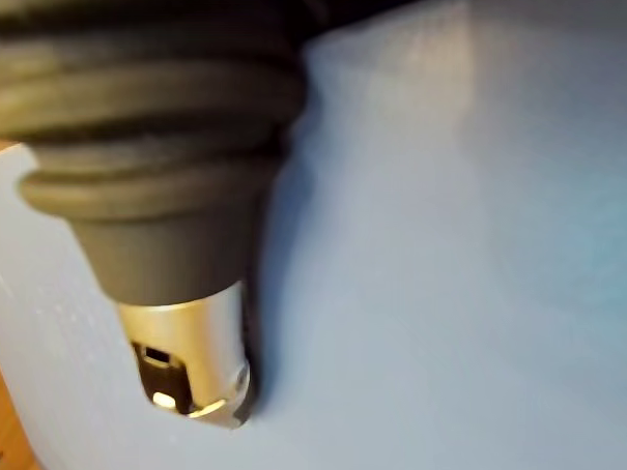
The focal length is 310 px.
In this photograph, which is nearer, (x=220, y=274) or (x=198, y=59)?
(x=198, y=59)

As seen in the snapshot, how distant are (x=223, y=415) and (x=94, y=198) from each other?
0.098 m

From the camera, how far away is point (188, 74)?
0.064m

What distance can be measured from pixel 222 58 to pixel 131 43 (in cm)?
1.7

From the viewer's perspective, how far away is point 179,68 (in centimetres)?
6.3

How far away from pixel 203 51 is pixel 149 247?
0.159 ft

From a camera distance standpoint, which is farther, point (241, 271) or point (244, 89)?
point (241, 271)

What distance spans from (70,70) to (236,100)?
0.031m

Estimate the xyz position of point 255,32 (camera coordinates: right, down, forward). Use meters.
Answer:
(-0.013, -0.044, 0.068)

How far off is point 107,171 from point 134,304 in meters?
0.042

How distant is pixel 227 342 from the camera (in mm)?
110

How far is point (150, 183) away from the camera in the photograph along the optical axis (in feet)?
0.233

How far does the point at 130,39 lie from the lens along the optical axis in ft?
0.193

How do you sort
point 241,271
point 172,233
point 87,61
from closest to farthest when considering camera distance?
point 87,61
point 172,233
point 241,271

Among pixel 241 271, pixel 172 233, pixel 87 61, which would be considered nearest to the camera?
pixel 87 61

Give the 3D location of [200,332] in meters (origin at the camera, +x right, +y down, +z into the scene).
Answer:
(-0.037, 0.032, 0.101)

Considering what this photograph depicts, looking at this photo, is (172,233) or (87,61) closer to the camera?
(87,61)

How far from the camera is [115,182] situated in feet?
0.231

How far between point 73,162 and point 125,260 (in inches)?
1.05

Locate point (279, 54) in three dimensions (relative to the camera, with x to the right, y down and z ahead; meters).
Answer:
(-0.008, -0.043, 0.075)

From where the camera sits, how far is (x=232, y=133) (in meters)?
0.076

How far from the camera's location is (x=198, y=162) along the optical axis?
0.240 feet

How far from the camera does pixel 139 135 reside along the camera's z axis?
67 millimetres
